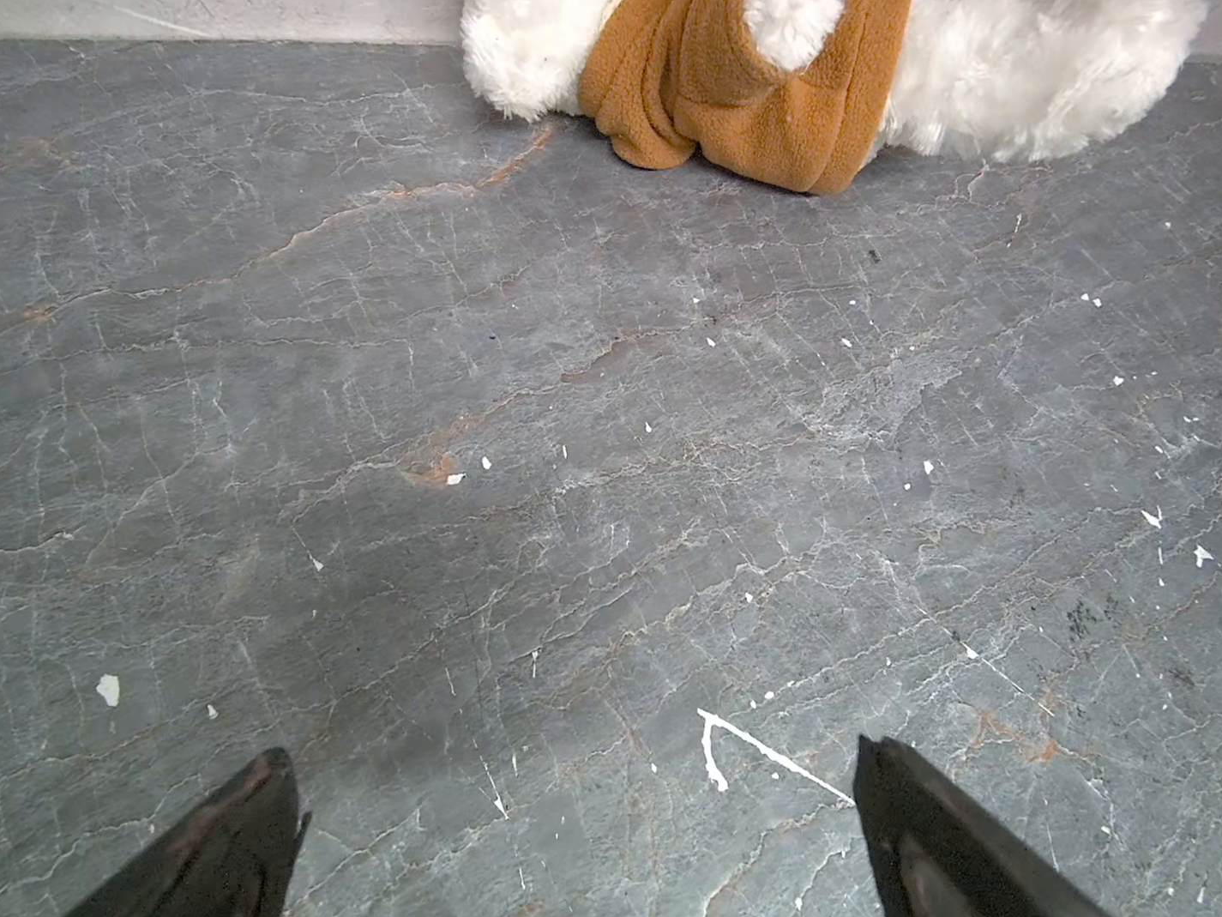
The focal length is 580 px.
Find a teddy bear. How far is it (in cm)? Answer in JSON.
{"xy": [1029, 63], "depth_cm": 23.0}
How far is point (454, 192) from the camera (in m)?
0.30
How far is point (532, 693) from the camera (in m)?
0.21
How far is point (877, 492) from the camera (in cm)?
26.0
